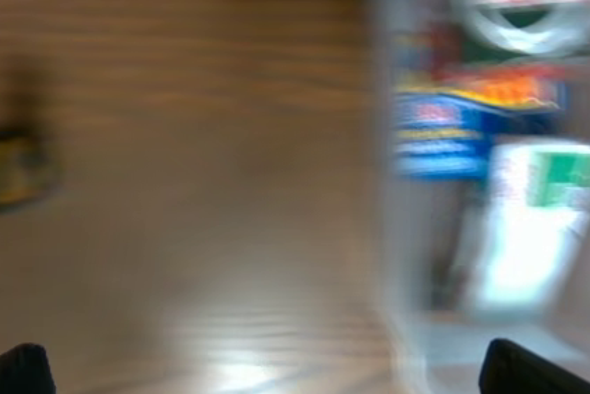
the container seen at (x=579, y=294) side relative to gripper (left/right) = right
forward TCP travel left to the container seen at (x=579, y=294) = 18.7 cm
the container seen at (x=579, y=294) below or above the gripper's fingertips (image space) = above
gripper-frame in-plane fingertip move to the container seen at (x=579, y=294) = 22.8 cm to the right, 12.3 cm down
